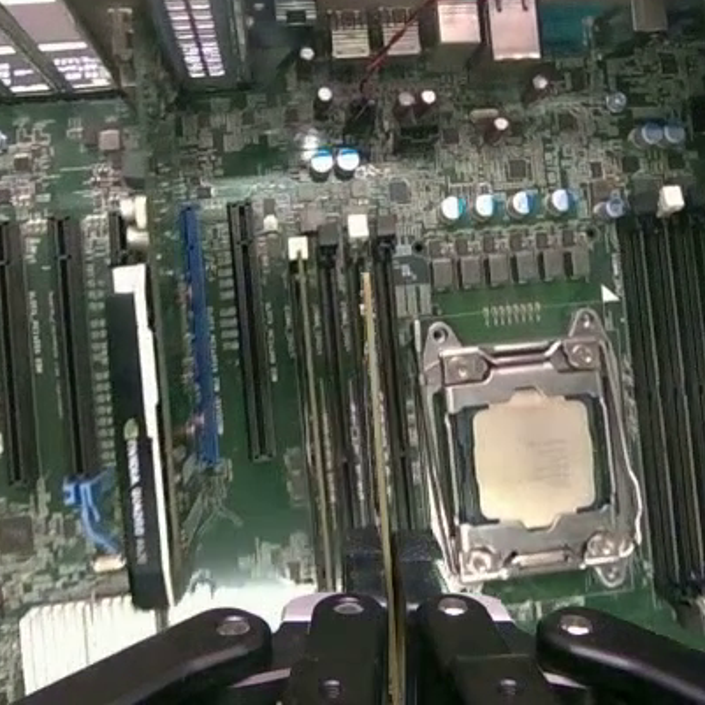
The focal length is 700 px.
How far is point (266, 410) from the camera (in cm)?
24.3
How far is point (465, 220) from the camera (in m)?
0.257
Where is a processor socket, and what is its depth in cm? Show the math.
Pixel: (535, 456)
Endpoints: (522, 341), (539, 572)
Apparent span = √((539 − 522)² + (572 − 341)²) = 232 px
Actual span ≈ 8.3 cm
Distance = focal length × actual span / apparent span = 700 × 8.3 / 232 = 25.0 cm
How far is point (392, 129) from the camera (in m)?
0.256
